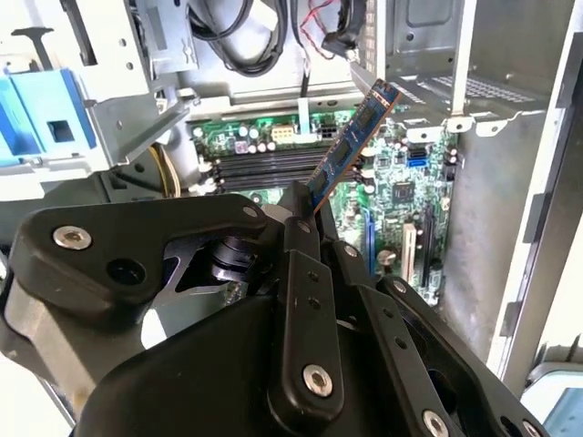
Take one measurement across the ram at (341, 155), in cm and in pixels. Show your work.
Actual span ~ 5.1 cm
Edge pixels: (312, 199), (390, 85)
Span in pixels = sqrt((390 - 312)**2 + (199 - 85)**2) = 138 px
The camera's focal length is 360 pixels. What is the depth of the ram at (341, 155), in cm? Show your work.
Distance = focal length * actual span / span in pixels = 360 * 5.1 / 138 = 13.3 cm
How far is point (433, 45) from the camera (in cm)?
30.6
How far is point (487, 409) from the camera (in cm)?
7.8
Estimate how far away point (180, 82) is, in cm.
32.2
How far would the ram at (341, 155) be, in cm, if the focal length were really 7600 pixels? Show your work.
Distance = focal length * actual span / span in pixels = 7600 * 5.1 / 138 = 280.9 cm
